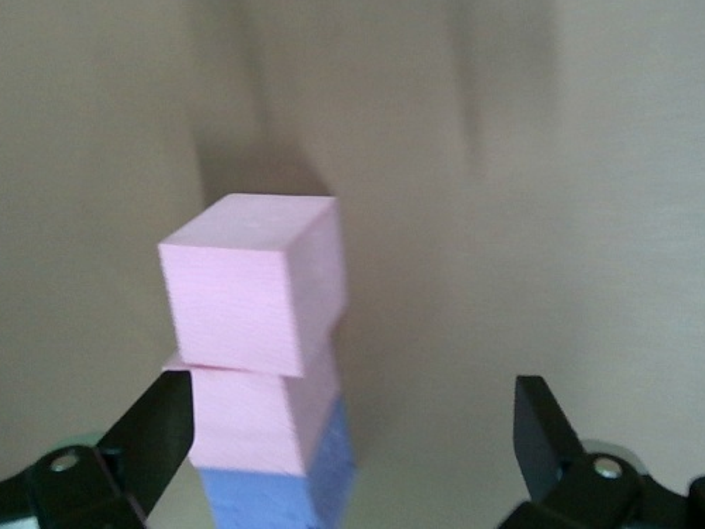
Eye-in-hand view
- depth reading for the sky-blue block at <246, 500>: 11 in
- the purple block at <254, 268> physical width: 3 in
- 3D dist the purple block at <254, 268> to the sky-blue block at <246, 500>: 5 in
